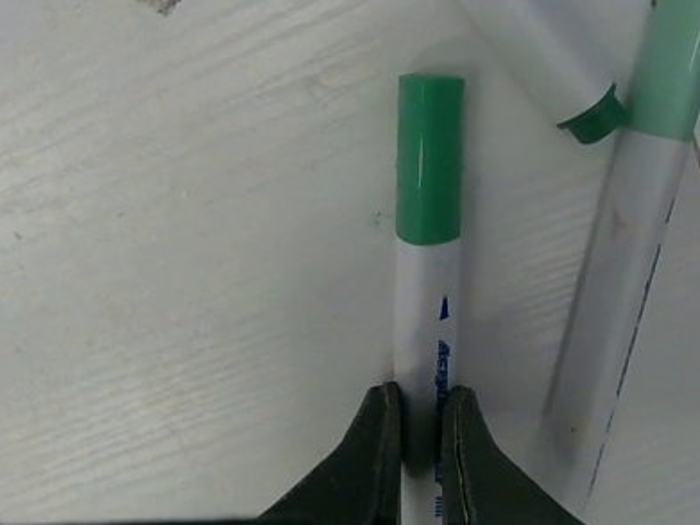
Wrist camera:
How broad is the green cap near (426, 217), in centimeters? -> Approx. 1.1 centimeters.
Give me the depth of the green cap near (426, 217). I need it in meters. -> Approx. 0.128 meters.
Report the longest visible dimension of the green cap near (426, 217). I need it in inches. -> Approx. 1.2 inches.
